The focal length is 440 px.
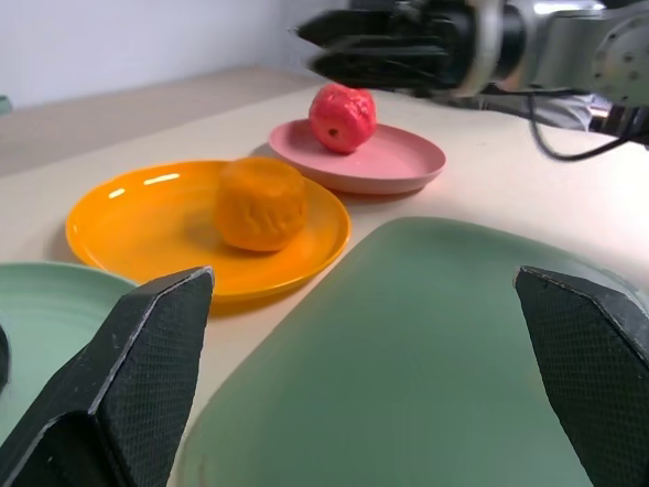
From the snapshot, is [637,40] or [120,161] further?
[120,161]

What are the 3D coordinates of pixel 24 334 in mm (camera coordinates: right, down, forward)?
(-153, 47, 220)

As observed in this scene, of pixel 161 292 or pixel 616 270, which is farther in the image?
pixel 616 270

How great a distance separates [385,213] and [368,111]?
0.451ft

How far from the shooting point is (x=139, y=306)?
7.3cm

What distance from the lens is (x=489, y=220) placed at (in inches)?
15.61

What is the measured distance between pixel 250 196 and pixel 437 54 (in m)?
0.144

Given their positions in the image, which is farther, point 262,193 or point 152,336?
point 262,193

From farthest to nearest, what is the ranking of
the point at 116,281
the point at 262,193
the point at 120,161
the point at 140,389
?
the point at 120,161 → the point at 262,193 → the point at 116,281 → the point at 140,389

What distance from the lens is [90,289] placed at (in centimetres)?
24.5

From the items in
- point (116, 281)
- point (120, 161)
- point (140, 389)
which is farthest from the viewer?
point (120, 161)

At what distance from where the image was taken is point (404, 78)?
10.23 inches

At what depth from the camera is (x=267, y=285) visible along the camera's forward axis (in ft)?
0.848

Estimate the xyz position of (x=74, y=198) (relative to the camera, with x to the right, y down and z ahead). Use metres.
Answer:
(-0.207, -0.037, 0.357)

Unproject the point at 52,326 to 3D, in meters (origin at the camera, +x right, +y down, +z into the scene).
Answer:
(-0.142, 0.044, 0.225)

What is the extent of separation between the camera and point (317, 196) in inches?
14.53

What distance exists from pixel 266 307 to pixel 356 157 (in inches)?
10.93

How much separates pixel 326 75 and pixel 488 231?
20.3cm

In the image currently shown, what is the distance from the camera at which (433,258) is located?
326mm

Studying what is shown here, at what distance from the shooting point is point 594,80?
280mm

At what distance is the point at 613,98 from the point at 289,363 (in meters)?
0.266

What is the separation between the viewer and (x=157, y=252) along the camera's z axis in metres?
0.297

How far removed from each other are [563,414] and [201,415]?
0.512ft
